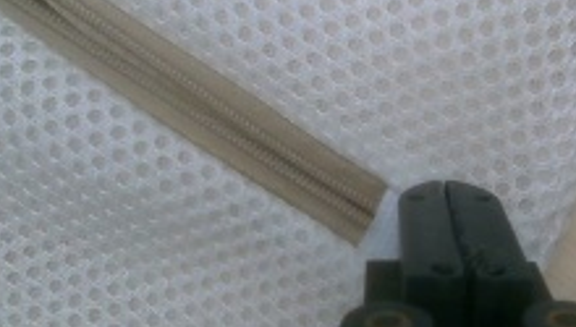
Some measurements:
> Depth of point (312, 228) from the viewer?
Maybe 9.5 centimetres.
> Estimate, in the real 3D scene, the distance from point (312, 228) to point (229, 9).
It comes to 4.2 centimetres.
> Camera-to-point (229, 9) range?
Depth: 10.5 centimetres.
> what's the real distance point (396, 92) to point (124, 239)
roughly 5.3 centimetres
